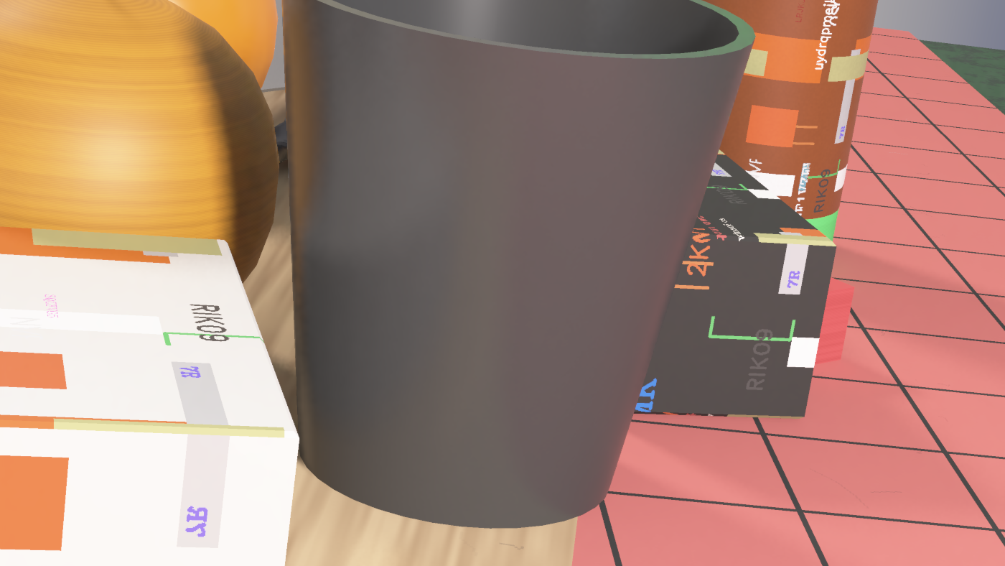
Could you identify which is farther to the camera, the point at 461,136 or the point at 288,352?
the point at 288,352

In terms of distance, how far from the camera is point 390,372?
15.56 inches

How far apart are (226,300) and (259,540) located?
0.061 m

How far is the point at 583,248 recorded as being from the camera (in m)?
0.384

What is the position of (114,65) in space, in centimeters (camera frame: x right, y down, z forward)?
(-7.2, -4.0, 42.2)

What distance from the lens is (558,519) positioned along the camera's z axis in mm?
412

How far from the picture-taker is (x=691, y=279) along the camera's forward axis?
0.464m

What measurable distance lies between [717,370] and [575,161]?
0.109 meters

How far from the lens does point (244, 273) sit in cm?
44.9

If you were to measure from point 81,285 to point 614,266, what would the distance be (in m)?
0.091

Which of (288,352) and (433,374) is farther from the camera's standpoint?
(288,352)

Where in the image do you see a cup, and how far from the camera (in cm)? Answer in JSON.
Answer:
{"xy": [491, 237], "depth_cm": 38.0}

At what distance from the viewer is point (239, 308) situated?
0.385m

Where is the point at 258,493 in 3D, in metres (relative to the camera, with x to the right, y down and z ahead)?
(-0.036, 0.031, 0.337)

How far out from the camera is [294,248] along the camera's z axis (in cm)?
41.0

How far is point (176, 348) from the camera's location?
1.191ft

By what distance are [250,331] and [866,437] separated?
0.520ft

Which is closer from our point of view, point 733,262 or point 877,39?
point 733,262
